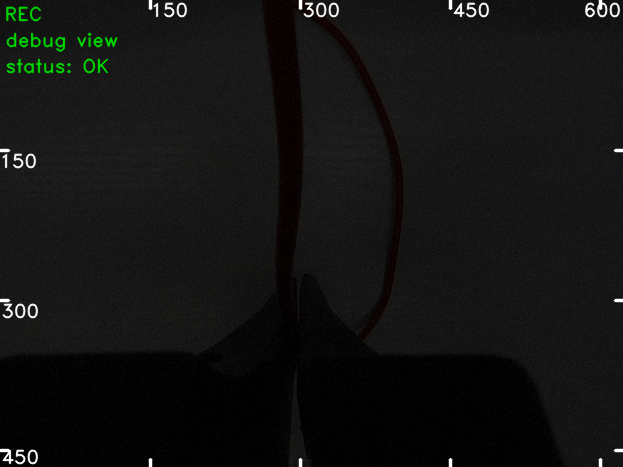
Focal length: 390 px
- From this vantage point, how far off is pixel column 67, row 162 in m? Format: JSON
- {"result_m": 0.145}
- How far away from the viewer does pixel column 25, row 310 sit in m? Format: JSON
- {"result_m": 0.151}
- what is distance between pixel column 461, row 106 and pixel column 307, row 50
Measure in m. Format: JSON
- {"result_m": 0.069}
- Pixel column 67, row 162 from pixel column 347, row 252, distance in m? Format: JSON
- {"result_m": 0.115}
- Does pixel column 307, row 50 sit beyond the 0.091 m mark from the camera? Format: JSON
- {"result": true}
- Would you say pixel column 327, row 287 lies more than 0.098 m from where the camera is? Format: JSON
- {"result": true}
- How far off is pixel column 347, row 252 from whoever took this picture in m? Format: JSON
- {"result_m": 0.164}
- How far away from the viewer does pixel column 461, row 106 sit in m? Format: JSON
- {"result_m": 0.162}
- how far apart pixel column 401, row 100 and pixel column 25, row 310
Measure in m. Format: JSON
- {"result_m": 0.173}
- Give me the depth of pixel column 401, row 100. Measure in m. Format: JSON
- {"result_m": 0.158}
